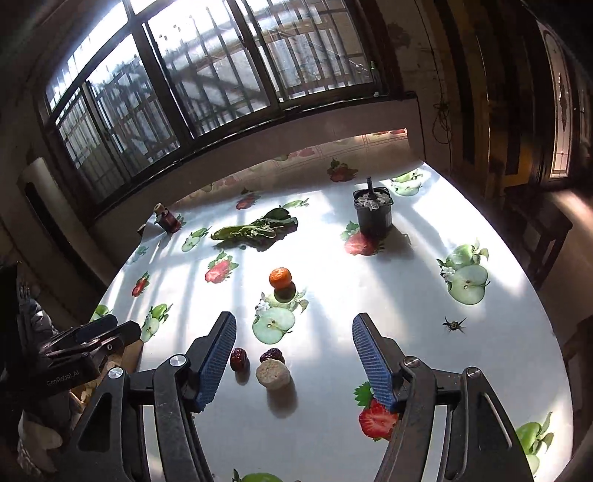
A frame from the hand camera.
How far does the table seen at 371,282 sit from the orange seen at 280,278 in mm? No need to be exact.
125

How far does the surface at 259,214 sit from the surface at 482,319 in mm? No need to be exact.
479

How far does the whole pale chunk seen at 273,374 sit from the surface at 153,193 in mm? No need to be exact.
1541

